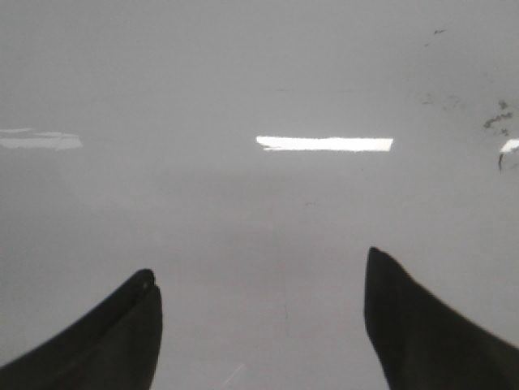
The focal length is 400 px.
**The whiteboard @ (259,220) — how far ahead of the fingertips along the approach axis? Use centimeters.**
22.2 cm from the fingertips.

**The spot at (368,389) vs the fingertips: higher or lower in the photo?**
In the photo, the spot at (368,389) appears lower than the fingertips.

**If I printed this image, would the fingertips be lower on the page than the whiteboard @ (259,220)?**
Yes.

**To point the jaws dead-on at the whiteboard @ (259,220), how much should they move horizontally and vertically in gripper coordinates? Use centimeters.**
It's 0.2 cm to the left and 8.2 cm down in the gripper's frame.

